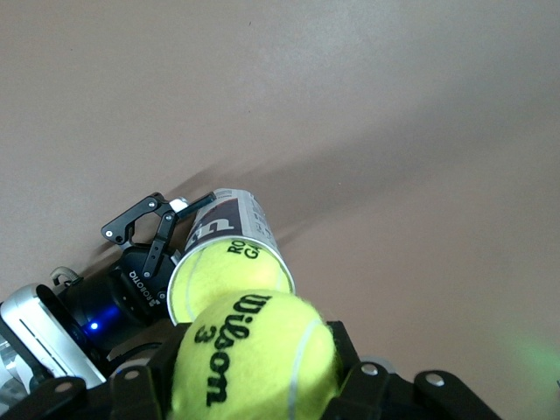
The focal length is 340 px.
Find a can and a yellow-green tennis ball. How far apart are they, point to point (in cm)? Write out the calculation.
Can: at (234, 218), depth ≈ 25.3 cm
Yellow-green tennis ball: at (257, 358), depth ≈ 11.4 cm
Offset across the image ≈ 5.2 cm
Depth offset = 25.3 - 11.4 = 13.9 cm
Distance = sqrt(offset across the image^2 + depth offset^2) = sqrt(5.2^2 + 13.9^2) = 14.8 cm
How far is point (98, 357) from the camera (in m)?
0.26
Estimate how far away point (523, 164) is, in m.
0.43
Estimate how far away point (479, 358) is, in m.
0.49
